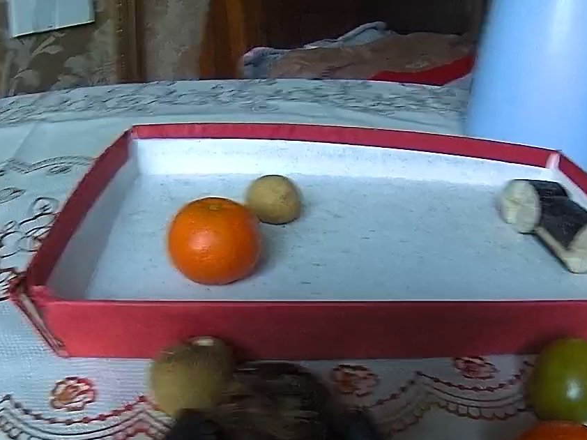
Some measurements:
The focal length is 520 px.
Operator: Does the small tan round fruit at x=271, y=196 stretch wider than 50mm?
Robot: no
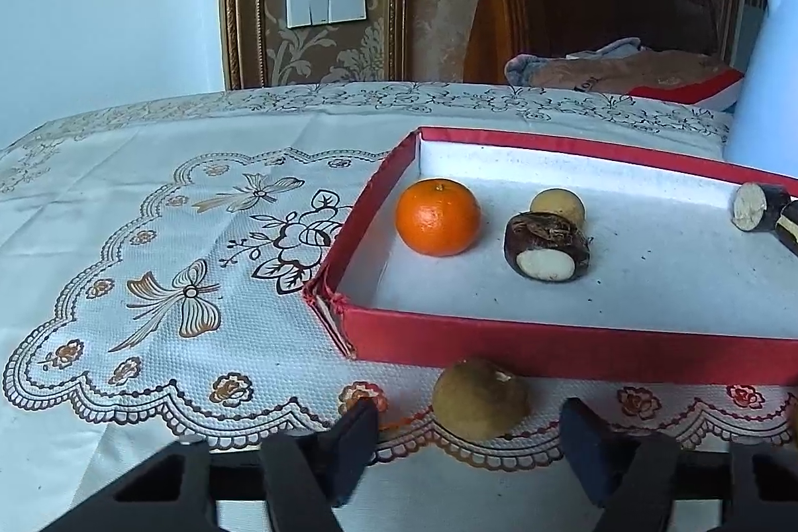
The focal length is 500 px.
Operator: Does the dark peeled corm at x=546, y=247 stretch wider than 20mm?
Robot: yes
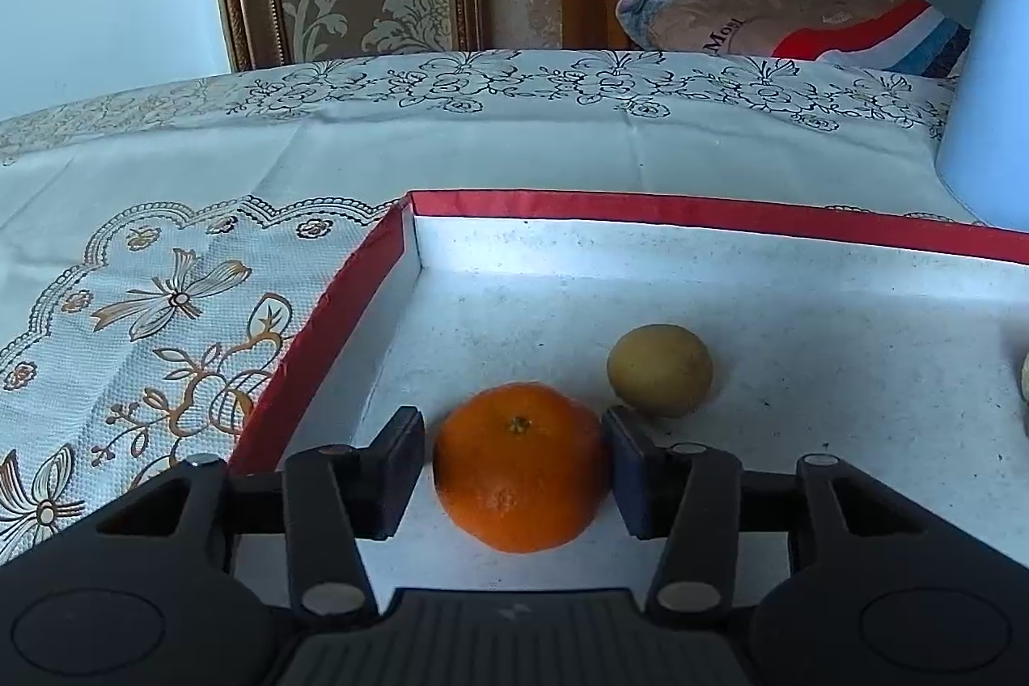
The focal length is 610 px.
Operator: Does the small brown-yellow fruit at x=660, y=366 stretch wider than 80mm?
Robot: no
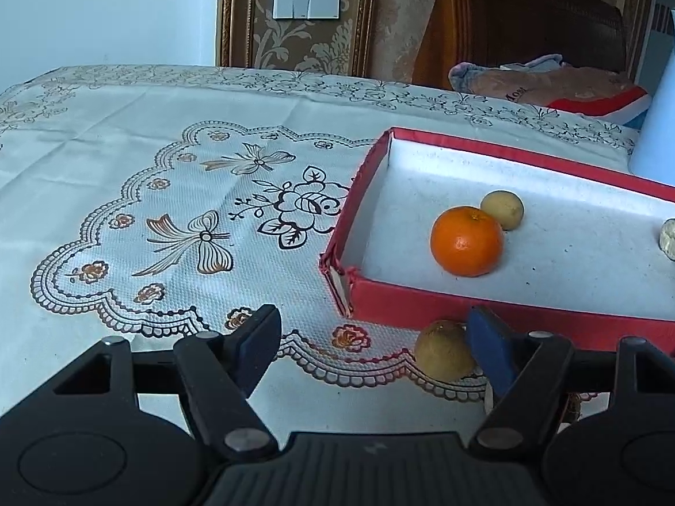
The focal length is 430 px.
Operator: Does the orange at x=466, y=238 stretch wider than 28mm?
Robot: yes
